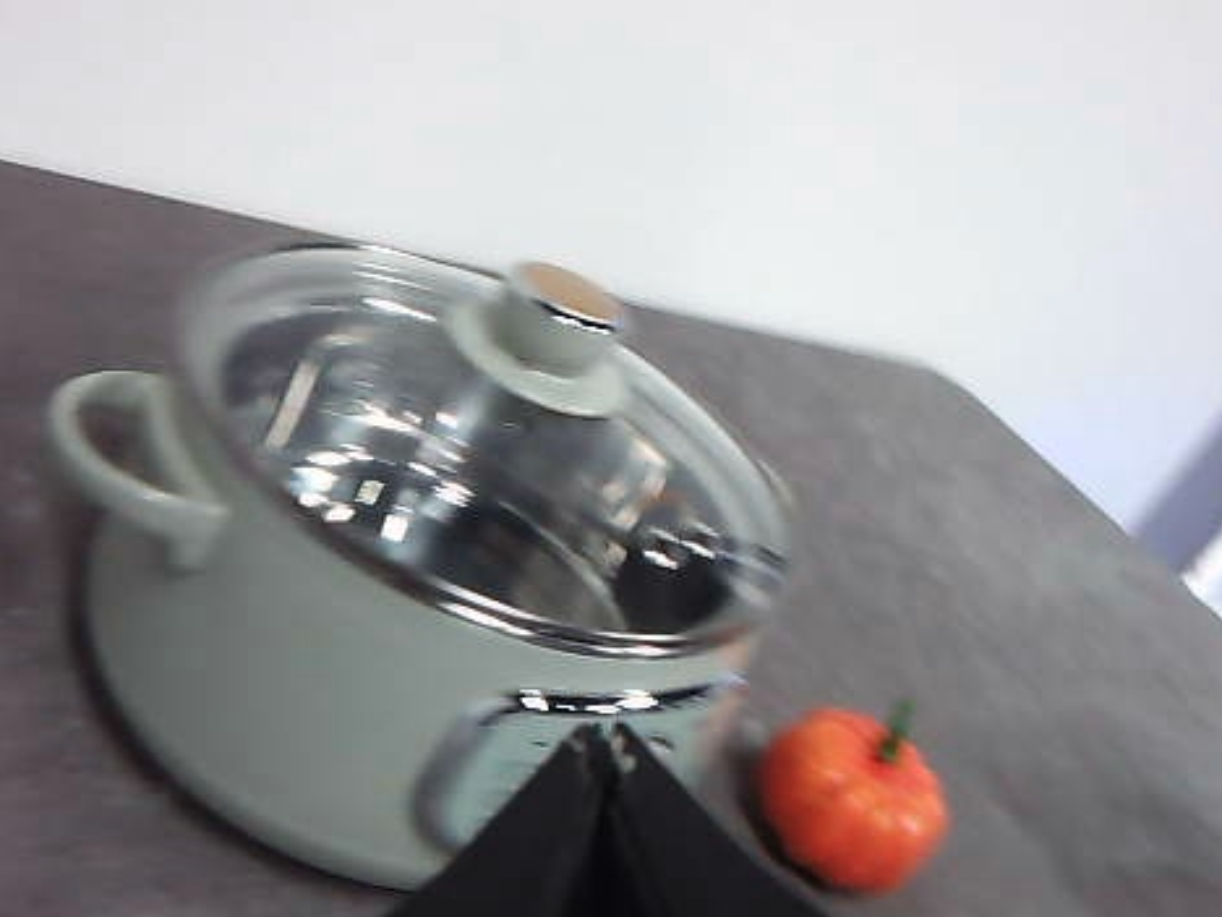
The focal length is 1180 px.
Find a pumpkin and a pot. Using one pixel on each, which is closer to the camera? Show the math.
Pumpkin: pixel (852, 792), depth ≈ 51.5 cm
Pot: pixel (374, 604), depth ≈ 34.5 cm
Comparison: 34.5 < 51.5
Answer: pot
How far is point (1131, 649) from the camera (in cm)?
87.3
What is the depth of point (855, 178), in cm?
105.5
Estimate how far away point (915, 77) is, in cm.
100.5
